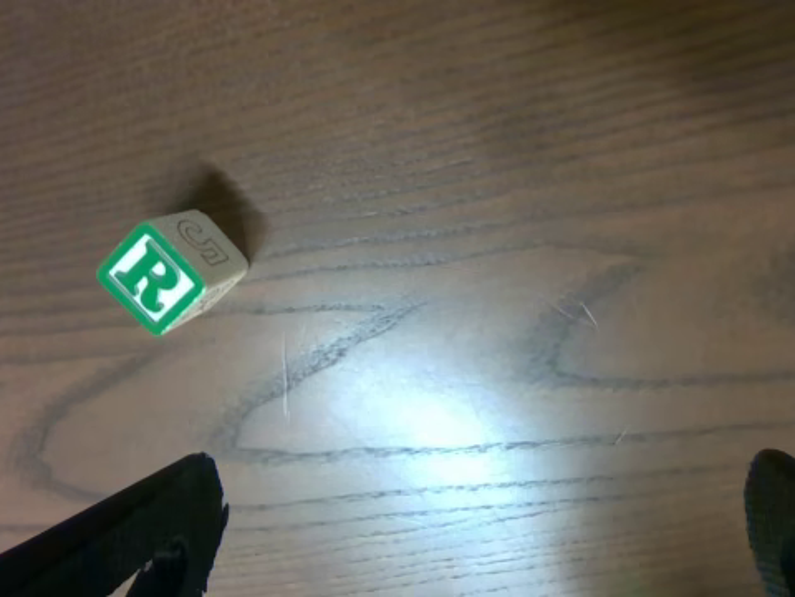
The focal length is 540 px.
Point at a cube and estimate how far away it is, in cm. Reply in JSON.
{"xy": [173, 267], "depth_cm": 17.6}
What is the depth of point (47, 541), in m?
0.064
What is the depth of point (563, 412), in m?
0.210
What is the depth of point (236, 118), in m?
0.191
